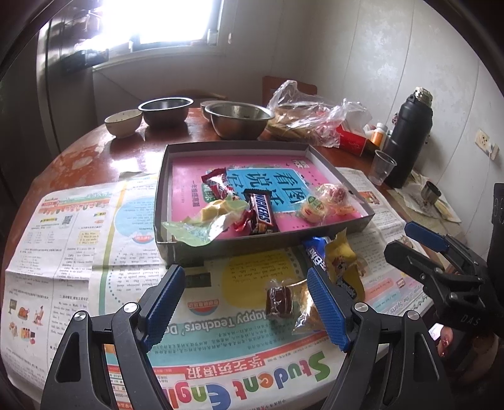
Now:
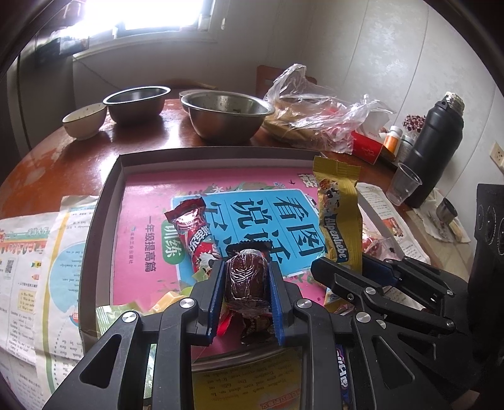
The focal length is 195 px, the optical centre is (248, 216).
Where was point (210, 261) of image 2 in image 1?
[235, 194]
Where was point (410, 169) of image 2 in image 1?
[387, 155]
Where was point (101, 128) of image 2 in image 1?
[137, 130]
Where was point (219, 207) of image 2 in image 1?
[237, 176]
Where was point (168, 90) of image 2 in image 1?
[191, 101]
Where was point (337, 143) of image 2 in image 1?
[325, 138]
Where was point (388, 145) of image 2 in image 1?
[374, 140]
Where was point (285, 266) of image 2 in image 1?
[280, 207]
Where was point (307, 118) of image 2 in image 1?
[299, 121]
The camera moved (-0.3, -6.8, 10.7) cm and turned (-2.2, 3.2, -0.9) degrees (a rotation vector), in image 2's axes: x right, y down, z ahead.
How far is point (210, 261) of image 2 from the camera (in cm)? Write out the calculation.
Match in image 1: (235, 194)
Lens distortion: small
Corrected for the turn = (235, 194) rotated by (2.2, -3.2, 0.9) degrees = (224, 186)
Disparity in y = 186 - 261 = -75 px
Pixels from centre = 186 - 216 = -30 px
Depth = (focal length * move down - pixels from centre * move ahead) / disparity = (195 * (-6.8) - (-30) * 10.7) / (-75) = (-1326 - (-321)) / (-75) = -1005 / (-75) = 13.4 cm
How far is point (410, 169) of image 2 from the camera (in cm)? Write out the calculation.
Match in image 1: (387, 155)
Lens distortion: too large to triangulate
Estimated depth ~ 30.0 cm
